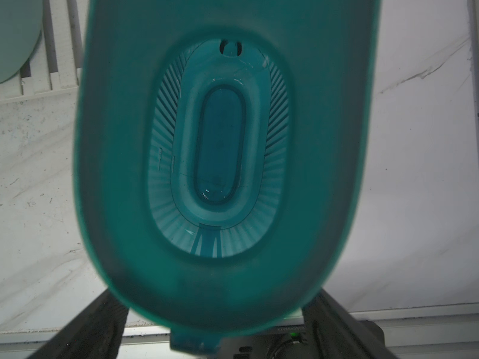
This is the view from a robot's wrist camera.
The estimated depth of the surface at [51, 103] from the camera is 216mm.
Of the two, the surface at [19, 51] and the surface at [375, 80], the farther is the surface at [375, 80].
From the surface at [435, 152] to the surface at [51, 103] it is 460mm.
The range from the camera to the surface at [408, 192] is 261mm.
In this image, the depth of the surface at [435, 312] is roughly 263mm.
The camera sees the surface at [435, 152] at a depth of 265mm.
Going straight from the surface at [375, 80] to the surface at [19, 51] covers 395mm.
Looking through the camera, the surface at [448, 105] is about 267mm away.
